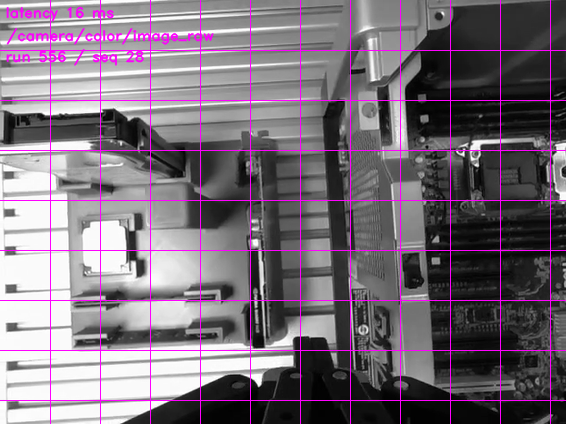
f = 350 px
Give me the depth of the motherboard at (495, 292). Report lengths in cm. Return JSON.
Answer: {"estimate_cm": 33.8}
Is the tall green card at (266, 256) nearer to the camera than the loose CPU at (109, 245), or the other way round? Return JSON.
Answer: {"estimate": "tall green card"}
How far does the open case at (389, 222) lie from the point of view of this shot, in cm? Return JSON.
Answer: {"estimate_cm": 20.1}
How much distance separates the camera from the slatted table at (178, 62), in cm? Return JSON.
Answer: {"estimate_cm": 37.4}
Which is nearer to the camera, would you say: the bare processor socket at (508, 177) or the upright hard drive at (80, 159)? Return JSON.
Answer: {"estimate": "upright hard drive"}
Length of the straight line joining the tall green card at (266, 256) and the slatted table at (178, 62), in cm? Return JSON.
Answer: {"estimate_cm": 24.0}
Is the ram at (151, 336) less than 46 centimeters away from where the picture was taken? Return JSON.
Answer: {"estimate": true}
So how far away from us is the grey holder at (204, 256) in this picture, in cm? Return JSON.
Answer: {"estimate_cm": 35.5}
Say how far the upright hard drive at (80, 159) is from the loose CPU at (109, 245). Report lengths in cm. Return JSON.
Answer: {"estimate_cm": 13.1}
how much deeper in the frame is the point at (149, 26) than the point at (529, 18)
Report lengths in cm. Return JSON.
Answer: {"estimate_cm": 15.3}
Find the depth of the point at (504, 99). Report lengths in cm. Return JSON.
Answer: {"estimate_cm": 34.6}
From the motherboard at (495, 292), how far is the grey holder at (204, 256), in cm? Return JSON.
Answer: {"estimate_cm": 29.1}
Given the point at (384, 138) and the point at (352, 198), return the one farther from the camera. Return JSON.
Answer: {"estimate": "point at (352, 198)"}
